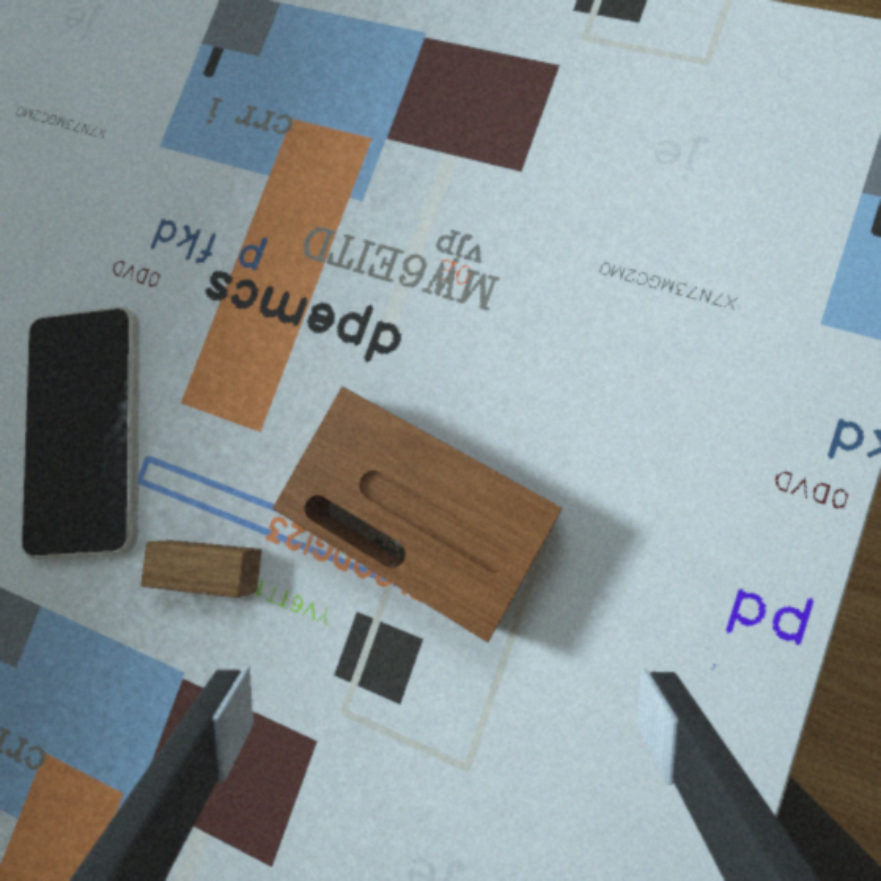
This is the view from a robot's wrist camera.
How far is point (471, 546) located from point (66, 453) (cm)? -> 25
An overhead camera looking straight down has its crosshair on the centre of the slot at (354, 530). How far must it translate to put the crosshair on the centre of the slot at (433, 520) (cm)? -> 4
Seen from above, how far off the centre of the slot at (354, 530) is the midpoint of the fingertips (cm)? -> 7
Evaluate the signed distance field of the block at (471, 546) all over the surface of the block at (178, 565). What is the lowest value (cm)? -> 3
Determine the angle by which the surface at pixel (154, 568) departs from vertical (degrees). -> 90
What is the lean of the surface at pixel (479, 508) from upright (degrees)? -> 90
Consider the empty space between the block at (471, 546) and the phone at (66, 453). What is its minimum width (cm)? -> 10
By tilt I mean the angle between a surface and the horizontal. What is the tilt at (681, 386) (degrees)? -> 0
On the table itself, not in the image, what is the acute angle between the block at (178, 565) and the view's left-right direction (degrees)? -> 5
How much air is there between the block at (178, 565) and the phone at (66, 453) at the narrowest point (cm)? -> 2
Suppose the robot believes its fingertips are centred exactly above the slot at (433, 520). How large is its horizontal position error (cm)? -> 4
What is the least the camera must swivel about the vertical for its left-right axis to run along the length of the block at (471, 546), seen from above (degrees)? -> 30
